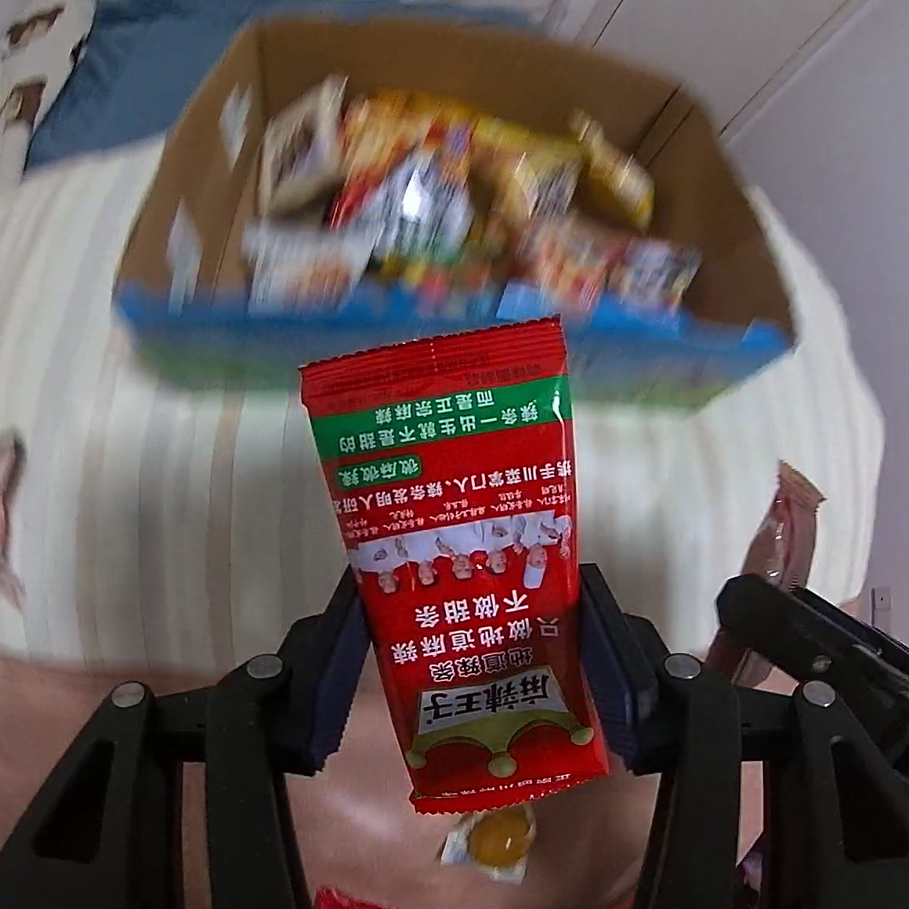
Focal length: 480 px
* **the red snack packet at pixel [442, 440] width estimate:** 51 mm
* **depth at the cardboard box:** 167 mm
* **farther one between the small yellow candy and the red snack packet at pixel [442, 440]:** the small yellow candy
